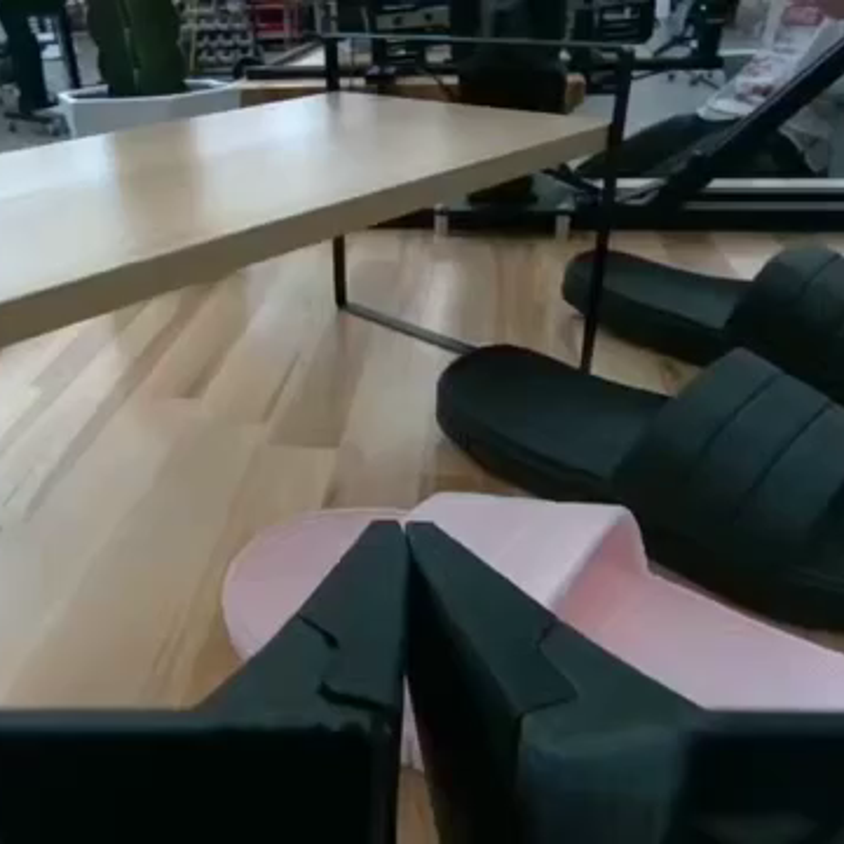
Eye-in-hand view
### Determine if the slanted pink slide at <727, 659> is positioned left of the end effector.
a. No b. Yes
a.

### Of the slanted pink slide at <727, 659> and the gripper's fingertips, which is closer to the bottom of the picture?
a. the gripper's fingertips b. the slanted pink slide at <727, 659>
b.

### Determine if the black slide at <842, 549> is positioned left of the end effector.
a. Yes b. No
b.

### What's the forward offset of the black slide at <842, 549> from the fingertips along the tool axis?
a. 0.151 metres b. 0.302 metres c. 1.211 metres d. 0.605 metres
a.

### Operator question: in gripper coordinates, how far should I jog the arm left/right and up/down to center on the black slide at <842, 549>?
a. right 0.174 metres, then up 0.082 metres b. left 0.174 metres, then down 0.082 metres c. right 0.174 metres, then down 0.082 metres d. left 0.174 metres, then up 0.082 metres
c.

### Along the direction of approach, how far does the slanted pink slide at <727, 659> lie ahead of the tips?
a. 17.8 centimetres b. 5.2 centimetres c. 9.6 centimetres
c.

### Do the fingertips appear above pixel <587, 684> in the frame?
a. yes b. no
a.

